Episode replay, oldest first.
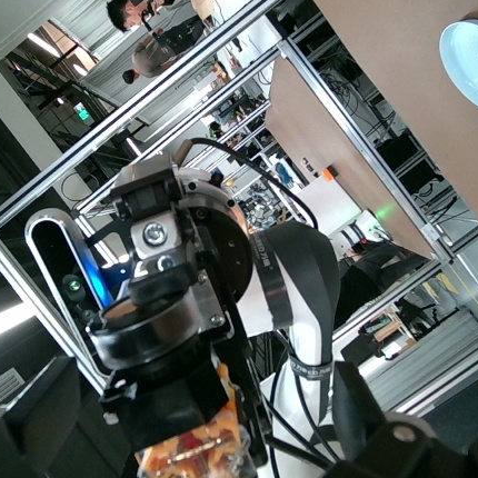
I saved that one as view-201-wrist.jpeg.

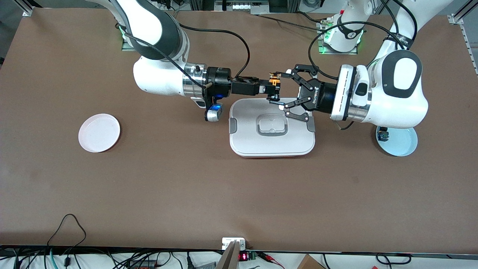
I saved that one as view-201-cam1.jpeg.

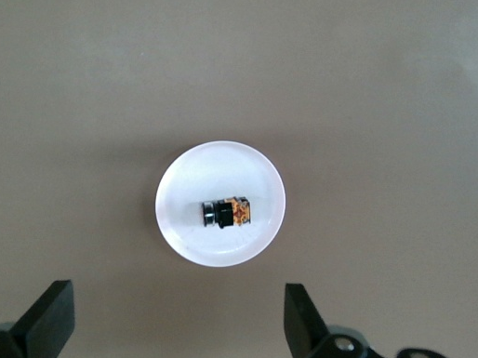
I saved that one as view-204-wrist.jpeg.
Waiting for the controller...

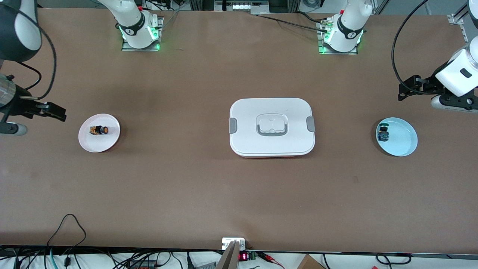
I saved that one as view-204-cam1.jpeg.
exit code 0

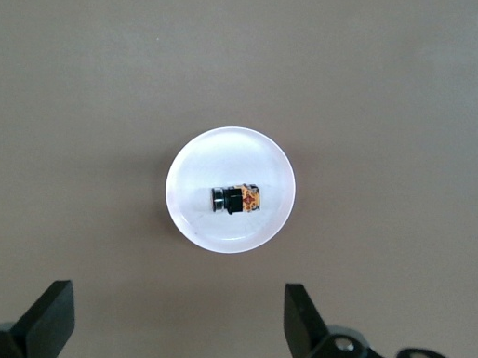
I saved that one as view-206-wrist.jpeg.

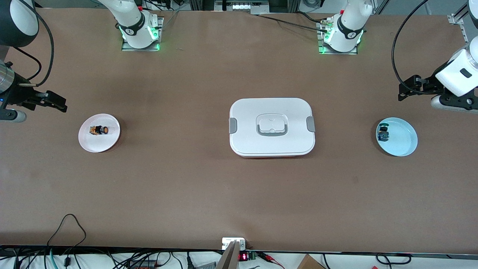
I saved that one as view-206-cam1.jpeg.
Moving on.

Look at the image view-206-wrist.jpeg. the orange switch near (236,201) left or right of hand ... Right
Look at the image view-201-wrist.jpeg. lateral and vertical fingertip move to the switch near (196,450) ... Left 0.3 cm / down 1.4 cm
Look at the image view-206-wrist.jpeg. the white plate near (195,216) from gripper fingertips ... 36.3 cm
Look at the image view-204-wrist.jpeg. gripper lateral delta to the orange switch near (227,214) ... Right 4.3 cm
